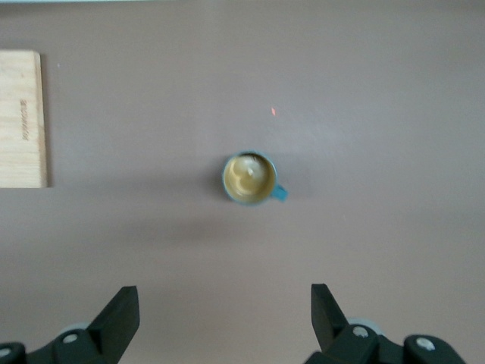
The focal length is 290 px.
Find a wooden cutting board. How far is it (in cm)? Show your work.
Pixel: (23, 140)
Opposite edges: (23, 51), (23, 186)
Size in the image = 186 - 51 = 135 px
Physical size: about 23.7 cm
Depth = focal length * physical size / size in the image = 290 * 23.7 / 135 = 50.9 cm
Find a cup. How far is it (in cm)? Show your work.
Pixel: (250, 176)
Opposite edges: (250, 151), (257, 204)
Size in the image = sqrt((257 - 250)^2 + (204 - 151)^2) = 53 px
Physical size: about 9.5 cm
Depth = focal length * physical size / size in the image = 290 * 9.5 / 53 = 52.0 cm
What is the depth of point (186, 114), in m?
0.521
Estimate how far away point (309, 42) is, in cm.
50.5
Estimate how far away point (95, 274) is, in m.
0.552
